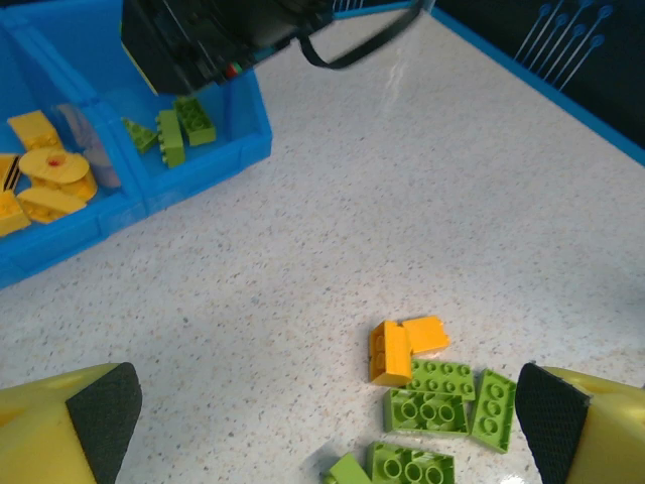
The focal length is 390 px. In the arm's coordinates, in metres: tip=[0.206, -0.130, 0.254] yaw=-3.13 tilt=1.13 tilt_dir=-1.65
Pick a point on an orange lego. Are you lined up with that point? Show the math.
Orange lego: pixel (390, 352)
Where the gripper would land if it went straight down: below the picture
Offset right in the picture ~ 0.092 m
Offset up in the picture ~ 0.096 m
Picture right, in the arm's axes = (cos(yaw), sin(yaw)) = (cos(-3.13), sin(-3.13)) = (-1.000, -0.012)
Picture up, in the arm's axes = (-sin(yaw), cos(yaw)) = (0.012, -1.000)
Move = offset right * picture right + offset up * picture up = 0.092 * (-1.000, -0.012) + 0.096 * (0.012, -1.000) = (-0.091, -0.097) m
New position = tip + move = (0.206, -0.130) + (-0.091, -0.097) = (0.115, -0.227) m
Length of the move = sqrt((-0.091)**2 + (-0.097)**2) = 0.133 m
Lined up (within 0.02 m)? 0.133 >= 0.02, so no
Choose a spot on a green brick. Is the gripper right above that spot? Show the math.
Green brick: pixel (496, 397)
Where the gripper would land if it went straight down: below the picture
Offset right in the picture ~ 0.194 m
Offset up in the picture ~ 0.071 m
Picture right, in the arm's axes = (cos(yaw), sin(yaw)) = (cos(-3.13), sin(-3.13)) = (-1.000, -0.012)
Picture up, in the arm's axes = (-sin(yaw), cos(yaw)) = (0.012, -1.000)
Move = offset right * picture right + offset up * picture up = 0.194 * (-1.000, -0.012) + 0.071 * (0.012, -1.000) = (-0.193, -0.073) m
New position = tip + move = (0.206, -0.130) + (-0.193, -0.073) = (0.013, -0.203) m
Length of the move = sqrt((-0.193)**2 + (-0.073)**2) = 0.206 m
Lined up (within 0.02 m)? 0.206 >= 0.02, so no
